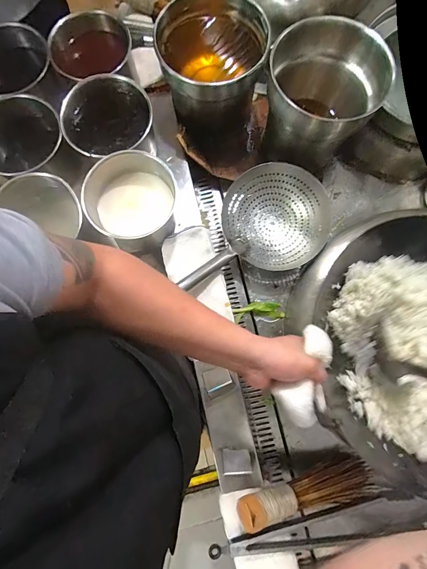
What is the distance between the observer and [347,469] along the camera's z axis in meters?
0.604

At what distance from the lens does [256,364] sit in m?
0.368

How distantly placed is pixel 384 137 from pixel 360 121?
0.149 m

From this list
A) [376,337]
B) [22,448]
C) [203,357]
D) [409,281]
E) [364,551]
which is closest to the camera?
[22,448]

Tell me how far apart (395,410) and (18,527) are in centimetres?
55.4

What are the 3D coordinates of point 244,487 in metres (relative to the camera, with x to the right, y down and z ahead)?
(0.059, 0.387, 0.566)

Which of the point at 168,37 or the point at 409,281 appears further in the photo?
the point at 168,37

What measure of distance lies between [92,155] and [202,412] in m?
0.552

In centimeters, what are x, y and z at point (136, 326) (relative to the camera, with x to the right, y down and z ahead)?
(-8.7, 4.8, 33.6)

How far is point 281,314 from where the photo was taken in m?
0.692

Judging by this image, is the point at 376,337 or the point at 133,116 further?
the point at 133,116

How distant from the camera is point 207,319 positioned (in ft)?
1.172

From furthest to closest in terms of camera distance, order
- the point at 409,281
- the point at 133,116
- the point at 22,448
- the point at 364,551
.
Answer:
the point at 133,116, the point at 409,281, the point at 364,551, the point at 22,448

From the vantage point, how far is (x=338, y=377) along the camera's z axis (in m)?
0.511

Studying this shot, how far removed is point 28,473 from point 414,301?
1.955 ft

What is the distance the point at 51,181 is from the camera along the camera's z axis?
58.6cm

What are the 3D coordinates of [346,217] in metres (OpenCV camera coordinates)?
(0.328, -0.165, 0.733)

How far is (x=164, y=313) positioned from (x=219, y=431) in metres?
0.369

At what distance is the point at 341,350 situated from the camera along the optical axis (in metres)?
0.538

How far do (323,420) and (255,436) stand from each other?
0.294 m

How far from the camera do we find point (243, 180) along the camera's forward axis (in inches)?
26.28

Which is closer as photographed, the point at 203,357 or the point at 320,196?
the point at 203,357

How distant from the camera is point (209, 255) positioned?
2.108ft
